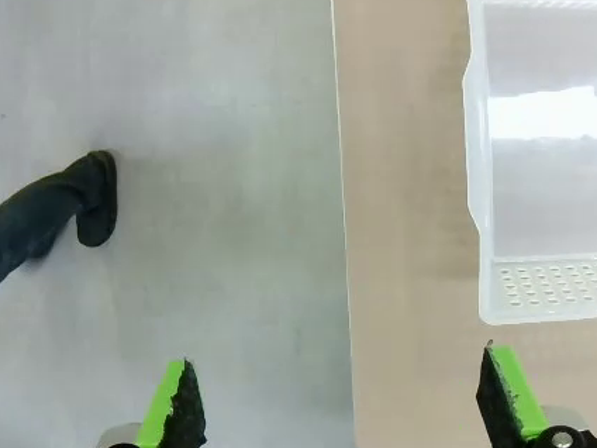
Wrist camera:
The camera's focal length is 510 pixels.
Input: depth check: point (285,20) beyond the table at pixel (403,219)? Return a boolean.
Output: True
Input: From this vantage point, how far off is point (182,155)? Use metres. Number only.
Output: 1.325
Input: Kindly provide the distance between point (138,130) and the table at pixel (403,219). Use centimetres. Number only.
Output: 113.8
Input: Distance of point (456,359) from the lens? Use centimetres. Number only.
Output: 37.3
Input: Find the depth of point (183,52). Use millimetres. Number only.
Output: 1256
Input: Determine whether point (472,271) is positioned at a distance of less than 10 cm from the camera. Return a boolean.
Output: False
